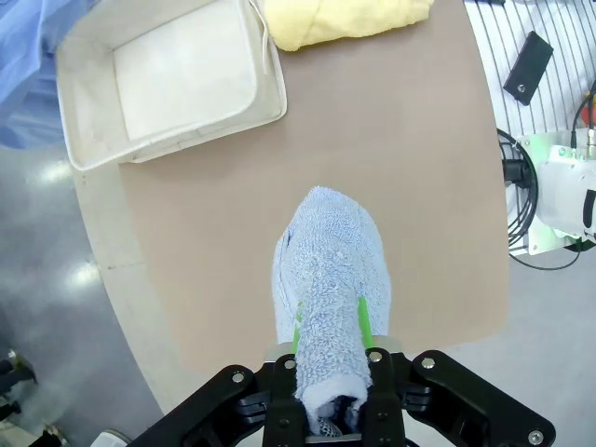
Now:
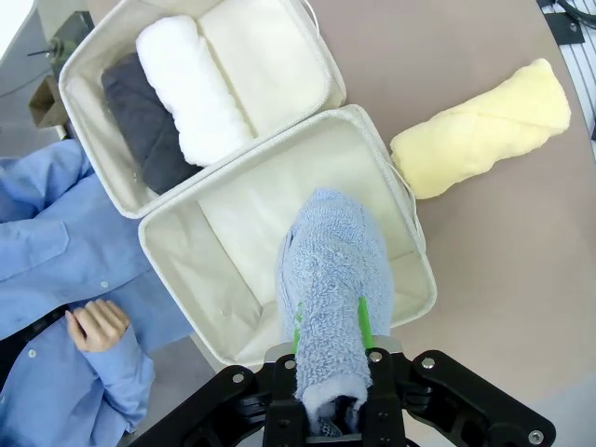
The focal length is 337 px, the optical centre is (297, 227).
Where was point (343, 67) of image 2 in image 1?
out of view
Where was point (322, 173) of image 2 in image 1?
[210, 32]
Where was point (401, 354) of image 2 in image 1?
on the gripper
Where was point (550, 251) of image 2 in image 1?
[426, 141]
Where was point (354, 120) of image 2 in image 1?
out of view
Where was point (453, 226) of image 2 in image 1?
[316, 91]
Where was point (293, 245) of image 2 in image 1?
moved
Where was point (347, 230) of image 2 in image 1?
moved
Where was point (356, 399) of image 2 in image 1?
on the gripper
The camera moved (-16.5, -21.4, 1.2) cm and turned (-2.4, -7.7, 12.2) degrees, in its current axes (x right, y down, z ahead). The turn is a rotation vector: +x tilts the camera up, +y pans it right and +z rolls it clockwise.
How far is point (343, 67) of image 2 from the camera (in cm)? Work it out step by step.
Same point in image 1: out of view, so can't triangulate
Depth ≈ 38.1 cm
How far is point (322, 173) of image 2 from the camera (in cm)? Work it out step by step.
Same point in image 1: (210, 32)
Lens distortion: too large to triangulate
Depth ≈ 42.7 cm
